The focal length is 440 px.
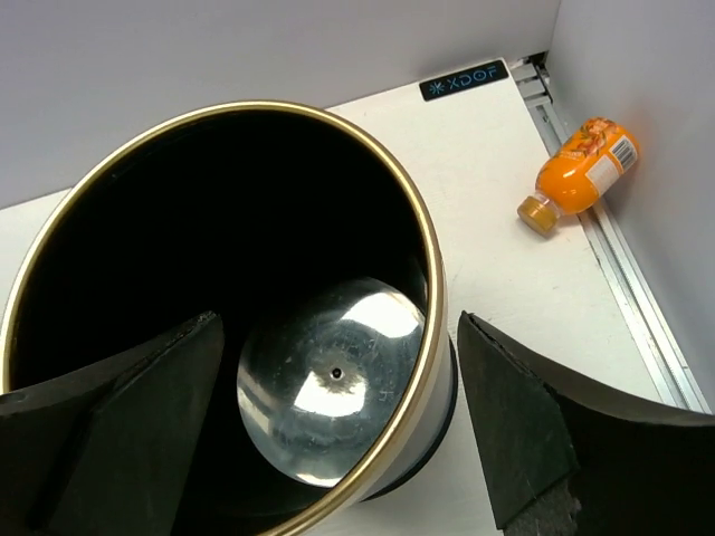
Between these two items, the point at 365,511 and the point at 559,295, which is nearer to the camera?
the point at 365,511

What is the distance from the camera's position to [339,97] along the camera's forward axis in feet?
1.882

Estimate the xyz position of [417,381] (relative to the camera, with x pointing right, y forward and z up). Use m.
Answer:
(0.023, 0.171, -0.042)

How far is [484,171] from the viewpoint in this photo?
20.08 inches

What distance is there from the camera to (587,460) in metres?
0.067

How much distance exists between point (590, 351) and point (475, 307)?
11.5 cm

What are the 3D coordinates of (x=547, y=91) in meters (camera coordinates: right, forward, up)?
(0.245, 0.559, 0.237)

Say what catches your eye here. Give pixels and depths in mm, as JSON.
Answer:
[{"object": "rail", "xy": [626, 292], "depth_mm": 443}]

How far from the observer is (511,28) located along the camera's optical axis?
526mm

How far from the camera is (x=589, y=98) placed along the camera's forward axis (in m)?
0.493

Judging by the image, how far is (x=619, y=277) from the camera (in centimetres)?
45.0

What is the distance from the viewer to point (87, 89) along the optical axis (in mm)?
494

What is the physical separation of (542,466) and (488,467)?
3.6cm

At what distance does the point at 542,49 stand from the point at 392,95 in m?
0.203

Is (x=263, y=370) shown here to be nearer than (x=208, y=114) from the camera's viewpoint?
No

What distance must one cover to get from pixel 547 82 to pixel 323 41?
0.295 meters

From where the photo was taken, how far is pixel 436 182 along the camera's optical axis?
517 mm

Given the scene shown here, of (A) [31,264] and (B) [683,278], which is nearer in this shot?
(A) [31,264]
